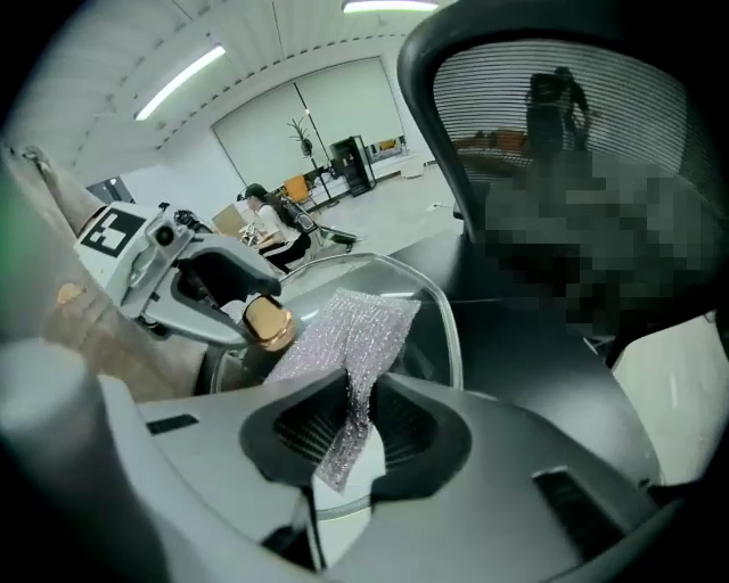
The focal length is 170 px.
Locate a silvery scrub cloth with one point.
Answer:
[349,343]

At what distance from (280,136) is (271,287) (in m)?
3.684

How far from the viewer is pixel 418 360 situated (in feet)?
0.452

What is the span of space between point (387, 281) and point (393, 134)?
4076 millimetres

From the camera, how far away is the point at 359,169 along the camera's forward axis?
2.777 meters

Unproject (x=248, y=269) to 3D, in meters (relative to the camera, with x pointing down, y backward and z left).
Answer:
(-0.016, -0.135, 0.102)

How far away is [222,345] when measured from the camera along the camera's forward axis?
0.336 ft

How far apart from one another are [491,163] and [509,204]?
61 millimetres

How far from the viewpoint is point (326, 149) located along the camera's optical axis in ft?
9.028

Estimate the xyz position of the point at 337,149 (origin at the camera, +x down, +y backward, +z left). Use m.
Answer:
(-2.407, -2.504, 0.449)

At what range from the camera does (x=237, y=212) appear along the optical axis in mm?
2768

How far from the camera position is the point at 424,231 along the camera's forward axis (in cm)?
156.2

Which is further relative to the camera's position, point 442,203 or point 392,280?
point 442,203

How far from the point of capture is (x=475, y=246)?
0.202 meters

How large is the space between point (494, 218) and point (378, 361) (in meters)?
0.242

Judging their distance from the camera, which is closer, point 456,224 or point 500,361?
point 500,361

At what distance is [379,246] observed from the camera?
1.636 m

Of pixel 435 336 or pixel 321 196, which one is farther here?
pixel 321 196
